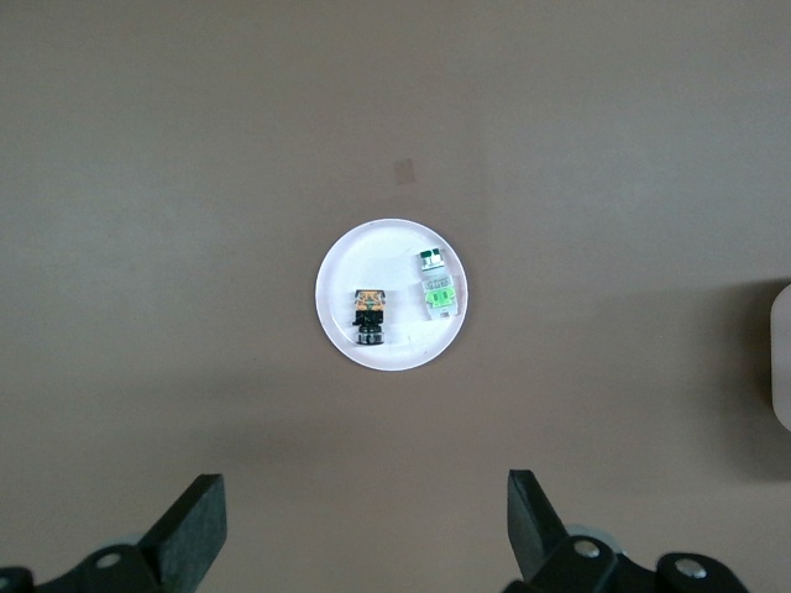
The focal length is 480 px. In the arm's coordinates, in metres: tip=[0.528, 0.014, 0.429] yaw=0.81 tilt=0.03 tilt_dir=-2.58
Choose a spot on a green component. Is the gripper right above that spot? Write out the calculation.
Green component: pixel (440, 297)
Where the gripper would land: (402, 323)
Gap right in the image ≈ 0.046 m
Gap up in the image ≈ 0.034 m
Image right, in the arm's axes = (cos(yaw), sin(yaw)) = (cos(0.81), sin(0.81)) = (0.689, 0.724)
Image up, in the arm's axes = (-sin(yaw), cos(yaw)) = (-0.724, 0.689)
Move = gap right * image right + gap up * image up = 0.046 * (0.689, 0.724) + 0.034 * (-0.724, 0.689) = (0.007, 0.057) m
Target = tip + move = (0.528, 0.014) + (0.007, 0.057) = (0.535, 0.071) m
Length of the move = sqrt(0.007^2 + 0.057^2) = 0.057 m
Lined up (within 0.02 m)? 0.057 >= 0.02, so no
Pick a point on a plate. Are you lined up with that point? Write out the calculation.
Plate: pixel (377, 256)
Where the gripper would land: (402, 323)
Gap right in the image ≈ -0.030 m
Gap up in the image ≈ 0.085 m
Image right, in the arm's axes = (cos(yaw), sin(yaw)) = (cos(0.81), sin(0.81)) = (0.689, 0.724)
Image up, in the arm's axes = (-sin(yaw), cos(yaw)) = (-0.724, 0.689)
Move = gap right * image right + gap up * image up = -0.030 * (0.689, 0.724) + 0.085 * (-0.724, 0.689) = (-0.082, 0.037) m
Target = tip + move = (0.528, 0.014) + (-0.082, 0.037) = (0.446, 0.051) m
Length of the move = sqrt((-0.082)^2 + 0.037^2) = 0.090 m
Lined up (within 0.02 m)? 0.090 >= 0.02, so no
